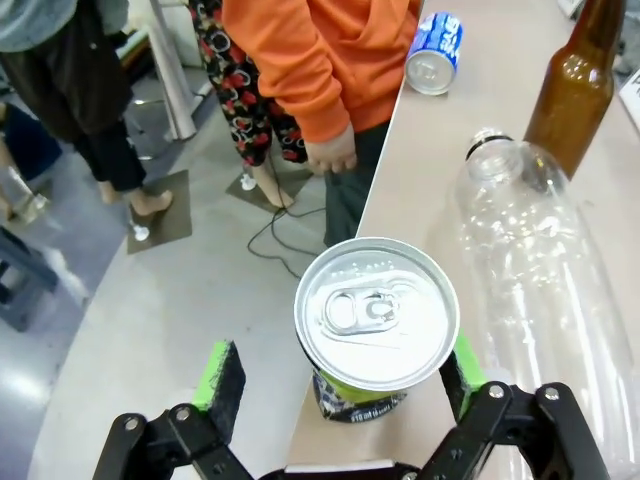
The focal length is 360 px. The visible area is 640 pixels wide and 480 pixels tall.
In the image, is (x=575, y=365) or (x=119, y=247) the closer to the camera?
(x=575, y=365)

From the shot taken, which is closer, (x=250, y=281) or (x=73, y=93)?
(x=73, y=93)

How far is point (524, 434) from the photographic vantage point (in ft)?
0.272

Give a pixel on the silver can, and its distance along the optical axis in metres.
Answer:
(377, 311), 0.109 metres

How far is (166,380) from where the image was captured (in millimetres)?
1036

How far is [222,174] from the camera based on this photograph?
4.968 feet

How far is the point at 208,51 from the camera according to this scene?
82.6 cm

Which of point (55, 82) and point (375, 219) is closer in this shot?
point (375, 219)

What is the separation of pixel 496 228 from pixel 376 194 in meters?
0.094

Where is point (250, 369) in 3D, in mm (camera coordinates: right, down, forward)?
(-216, 380, 1057)

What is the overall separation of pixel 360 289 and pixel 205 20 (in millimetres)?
891

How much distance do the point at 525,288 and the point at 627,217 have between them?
0.149 meters

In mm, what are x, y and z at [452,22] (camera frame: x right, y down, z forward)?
(155, -263, 351)

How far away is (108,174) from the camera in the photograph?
1.085 m

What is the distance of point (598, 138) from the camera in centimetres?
29.6

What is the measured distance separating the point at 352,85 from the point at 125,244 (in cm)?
121.4

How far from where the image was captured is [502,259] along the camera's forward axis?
0.226 m

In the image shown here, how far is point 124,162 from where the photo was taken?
1.075 meters
